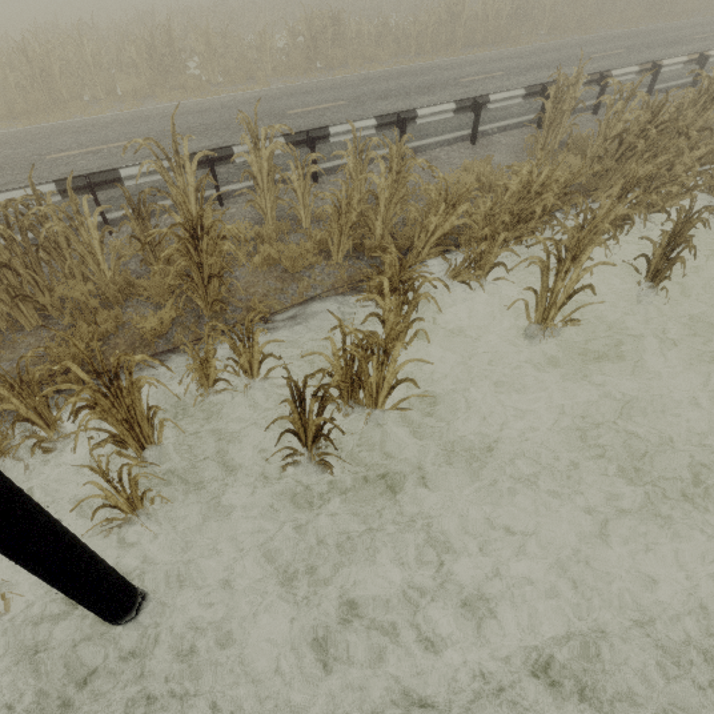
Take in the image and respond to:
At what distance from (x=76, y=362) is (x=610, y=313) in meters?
7.46

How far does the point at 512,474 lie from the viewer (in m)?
4.70

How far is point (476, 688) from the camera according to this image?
3.33m

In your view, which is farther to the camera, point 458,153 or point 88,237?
point 458,153

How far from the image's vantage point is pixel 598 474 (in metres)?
4.74

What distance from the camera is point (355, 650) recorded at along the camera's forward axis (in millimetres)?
3481

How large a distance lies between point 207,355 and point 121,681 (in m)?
2.81

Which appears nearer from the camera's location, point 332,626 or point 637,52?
point 332,626

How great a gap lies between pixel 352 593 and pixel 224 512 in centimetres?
150

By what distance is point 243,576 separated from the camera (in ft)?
12.7

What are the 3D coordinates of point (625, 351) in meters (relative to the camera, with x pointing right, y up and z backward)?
(3.75, 0.09, -6.13)

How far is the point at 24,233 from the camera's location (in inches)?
192

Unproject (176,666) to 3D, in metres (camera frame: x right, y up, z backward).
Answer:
(-1.45, -2.48, -3.36)

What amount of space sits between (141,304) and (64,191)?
109 inches

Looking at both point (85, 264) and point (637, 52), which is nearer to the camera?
point (85, 264)

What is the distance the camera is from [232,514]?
428 centimetres

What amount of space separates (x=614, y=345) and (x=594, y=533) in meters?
3.03

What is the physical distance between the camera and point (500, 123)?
1062 cm

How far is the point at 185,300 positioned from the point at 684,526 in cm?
629

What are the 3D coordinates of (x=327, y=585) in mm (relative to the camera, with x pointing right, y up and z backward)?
(-276, -2051, -3827)

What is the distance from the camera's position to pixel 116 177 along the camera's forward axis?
6897mm

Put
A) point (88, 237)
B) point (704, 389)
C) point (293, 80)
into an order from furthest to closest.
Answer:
1. point (293, 80)
2. point (704, 389)
3. point (88, 237)

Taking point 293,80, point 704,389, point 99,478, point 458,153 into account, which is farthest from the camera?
point 293,80
